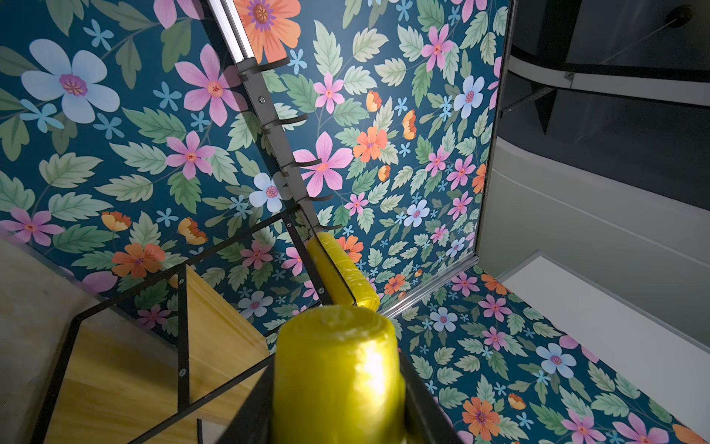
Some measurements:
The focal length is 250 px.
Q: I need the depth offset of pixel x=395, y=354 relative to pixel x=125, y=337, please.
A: -14.1in.
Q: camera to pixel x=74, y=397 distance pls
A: 12.3in.
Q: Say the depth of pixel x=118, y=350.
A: 15.9in.
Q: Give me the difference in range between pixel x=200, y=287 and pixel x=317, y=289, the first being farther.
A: 3.4in.
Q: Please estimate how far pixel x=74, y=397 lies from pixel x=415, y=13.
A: 29.0in.
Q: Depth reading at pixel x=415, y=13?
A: 17.3in.
